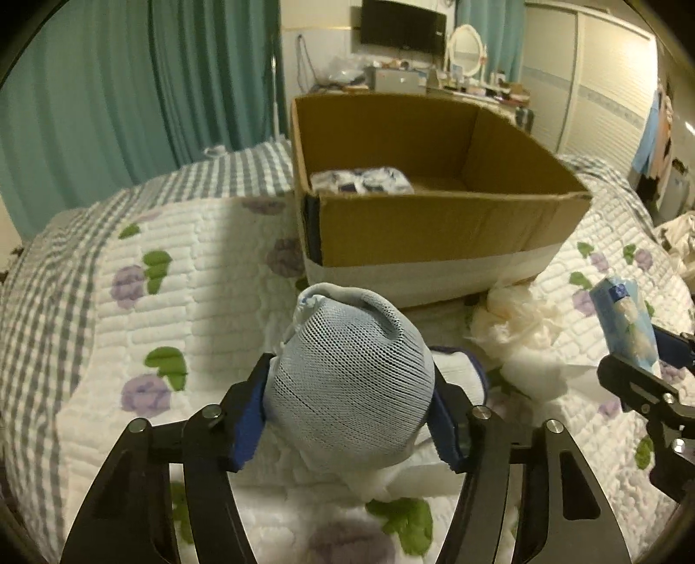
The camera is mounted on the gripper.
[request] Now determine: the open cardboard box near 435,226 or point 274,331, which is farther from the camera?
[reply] point 274,331
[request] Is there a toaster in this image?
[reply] nope
